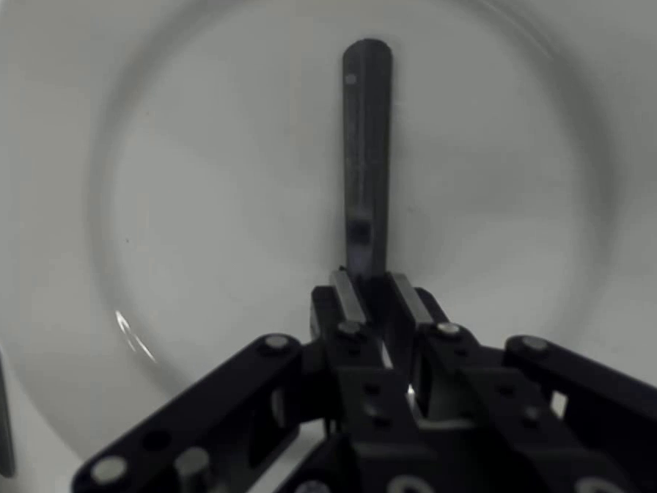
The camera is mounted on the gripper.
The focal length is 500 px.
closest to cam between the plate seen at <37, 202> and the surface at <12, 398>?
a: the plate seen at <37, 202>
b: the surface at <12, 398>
a
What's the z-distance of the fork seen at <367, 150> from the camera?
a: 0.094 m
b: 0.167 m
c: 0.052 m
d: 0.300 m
b
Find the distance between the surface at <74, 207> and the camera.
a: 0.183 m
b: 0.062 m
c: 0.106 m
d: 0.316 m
a
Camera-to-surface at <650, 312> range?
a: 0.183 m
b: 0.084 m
a
